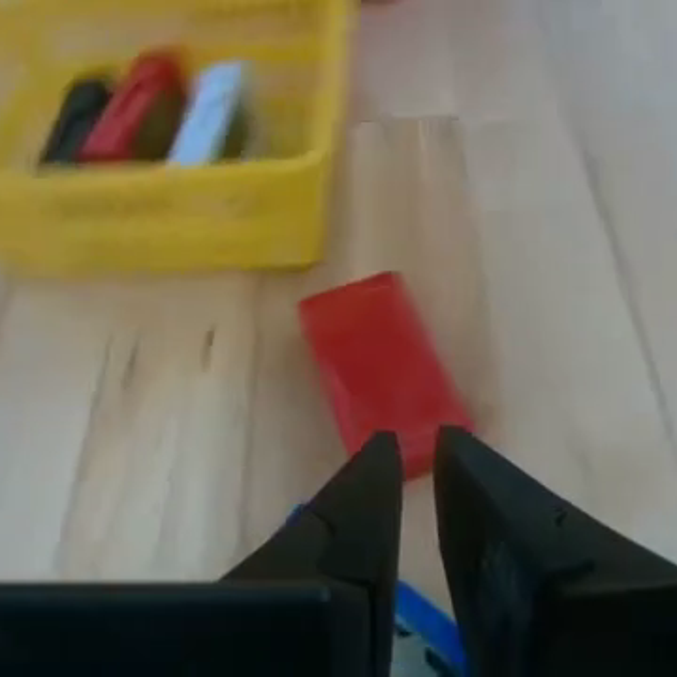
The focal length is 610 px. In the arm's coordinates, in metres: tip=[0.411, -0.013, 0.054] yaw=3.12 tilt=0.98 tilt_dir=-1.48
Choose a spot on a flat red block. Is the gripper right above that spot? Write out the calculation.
Flat red block: pixel (377, 367)
Going straight down, the gripper lands at: (446, 554)
Error right in the image ≈ -0.015 m
Error up in the image ≈ 0.049 m
Image right, in the arm's axes = (cos(yaw), sin(yaw)) = (cos(3.12), sin(3.12)) = (-1.000, 0.022)
Image up, in the arm's axes = (-sin(yaw), cos(yaw)) = (-0.022, -1.000)
Move = error right * image right + error up * image up = -0.015 * (-1.000, 0.022) + 0.049 * (-0.022, -1.000) = (0.014, -0.049) m
Target = tip + move = (0.411, -0.013) + (0.014, -0.049) = (0.425, -0.062) m
Length of the move = sqrt(0.014^2 + (-0.049)^2) = 0.051 m
Lined up (within 0.02 m)? 0.051 >= 0.02, so no
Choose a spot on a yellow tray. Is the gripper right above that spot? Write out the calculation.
Yellow tray: pixel (98, 198)
Going straight down, the gripper lands at: (446, 554)
Error right in the image ≈ -0.090 m
Error up in the image ≈ 0.091 m
Image right, in the arm's axes = (cos(yaw), sin(yaw)) = (cos(3.12), sin(3.12)) = (-1.000, 0.022)
Image up, in the arm's axes = (-sin(yaw), cos(yaw)) = (-0.022, -1.000)
Move = error right * image right + error up * image up = -0.090 * (-1.000, 0.022) + 0.091 * (-0.022, -1.000) = (0.088, -0.093) m
Target = tip + move = (0.411, -0.013) + (0.088, -0.093) = (0.499, -0.106) m
Length of the move = sqrt(0.088^2 + (-0.093)^2) = 0.128 m
Lined up (within 0.02 m)? 0.128 >= 0.02, so no
